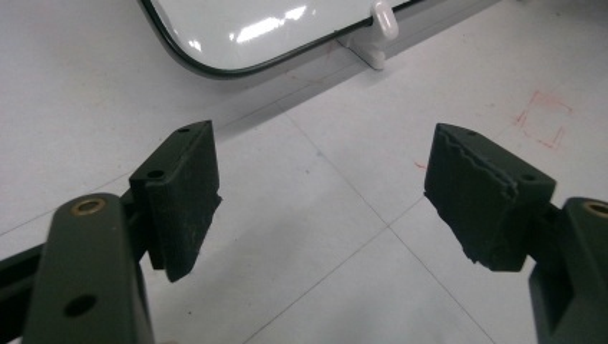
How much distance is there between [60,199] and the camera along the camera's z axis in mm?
138

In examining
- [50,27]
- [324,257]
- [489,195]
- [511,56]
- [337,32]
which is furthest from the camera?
[511,56]

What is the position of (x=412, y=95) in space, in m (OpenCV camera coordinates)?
(0.067, -0.048, 0.193)

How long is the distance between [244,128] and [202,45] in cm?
4.7

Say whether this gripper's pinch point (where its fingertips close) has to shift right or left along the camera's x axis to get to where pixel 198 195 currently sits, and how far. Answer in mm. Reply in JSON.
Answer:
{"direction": "left", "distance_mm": 35}

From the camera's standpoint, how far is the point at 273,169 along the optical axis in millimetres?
156

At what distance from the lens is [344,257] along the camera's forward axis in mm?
136

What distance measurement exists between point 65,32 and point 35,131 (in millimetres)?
80

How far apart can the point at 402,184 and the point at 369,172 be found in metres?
0.018

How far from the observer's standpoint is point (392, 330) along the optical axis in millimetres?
122

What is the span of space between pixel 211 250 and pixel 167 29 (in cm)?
9.5

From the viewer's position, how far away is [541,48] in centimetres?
23.3

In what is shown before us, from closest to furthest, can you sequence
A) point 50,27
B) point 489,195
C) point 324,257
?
point 489,195, point 324,257, point 50,27

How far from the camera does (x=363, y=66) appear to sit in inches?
8.01

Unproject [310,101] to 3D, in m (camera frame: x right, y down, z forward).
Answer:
(0.004, -0.042, 0.183)

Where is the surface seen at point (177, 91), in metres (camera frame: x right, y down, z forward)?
(-0.073, -0.047, 0.178)

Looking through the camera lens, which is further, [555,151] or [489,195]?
[555,151]

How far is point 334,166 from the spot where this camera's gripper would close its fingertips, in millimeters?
54

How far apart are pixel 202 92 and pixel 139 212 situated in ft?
0.391

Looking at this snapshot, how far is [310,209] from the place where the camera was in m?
0.147

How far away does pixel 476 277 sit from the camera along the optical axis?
137mm

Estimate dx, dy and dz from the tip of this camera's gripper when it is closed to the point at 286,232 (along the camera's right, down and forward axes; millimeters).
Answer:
(-13, 32, 32)

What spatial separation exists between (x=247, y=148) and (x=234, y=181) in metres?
0.020

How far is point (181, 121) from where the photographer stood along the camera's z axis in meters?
0.167

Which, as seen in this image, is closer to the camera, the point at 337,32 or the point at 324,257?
the point at 324,257

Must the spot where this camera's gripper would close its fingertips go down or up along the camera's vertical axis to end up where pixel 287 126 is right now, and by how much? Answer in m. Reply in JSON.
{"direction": "up", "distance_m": 0.020}
